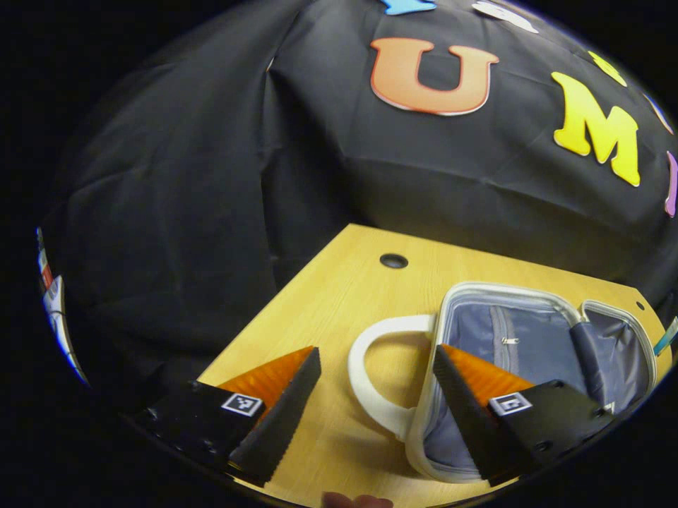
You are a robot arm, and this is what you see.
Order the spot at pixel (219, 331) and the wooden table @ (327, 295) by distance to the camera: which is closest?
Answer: wooden table @ (327, 295)
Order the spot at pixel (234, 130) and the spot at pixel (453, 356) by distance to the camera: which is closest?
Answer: spot at pixel (453, 356)
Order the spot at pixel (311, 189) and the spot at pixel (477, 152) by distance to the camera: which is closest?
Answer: spot at pixel (477, 152)
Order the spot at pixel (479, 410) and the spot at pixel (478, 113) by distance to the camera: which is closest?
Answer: spot at pixel (479, 410)
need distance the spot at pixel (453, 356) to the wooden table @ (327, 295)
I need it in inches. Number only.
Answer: 7.6
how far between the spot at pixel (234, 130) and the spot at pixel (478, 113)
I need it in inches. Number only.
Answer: 20.1
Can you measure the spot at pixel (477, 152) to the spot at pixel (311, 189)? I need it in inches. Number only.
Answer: 15.1
